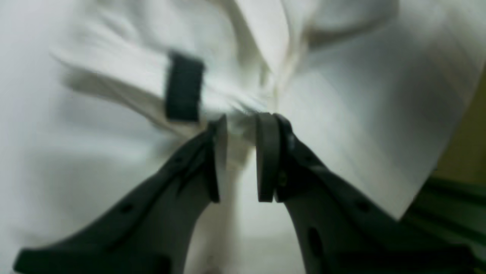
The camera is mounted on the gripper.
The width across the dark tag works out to 2.1 centimeters.
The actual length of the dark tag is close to 3.9 centimeters.
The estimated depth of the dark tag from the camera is 12.1 centimeters.
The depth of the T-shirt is 12.4 centimeters.
